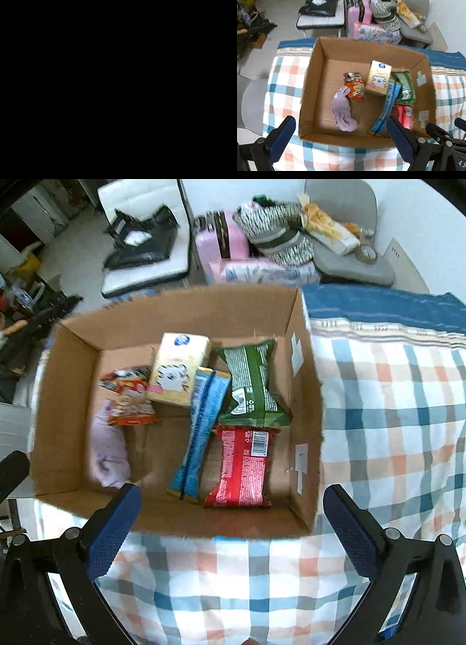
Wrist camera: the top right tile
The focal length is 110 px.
> I'm curious how wide the orange snack bag at (355, 87) is. In cm, please. Leave out the unit.
4.3
> The open cardboard box at (310, 77) — depth in cm? Leave out the unit.
25.6
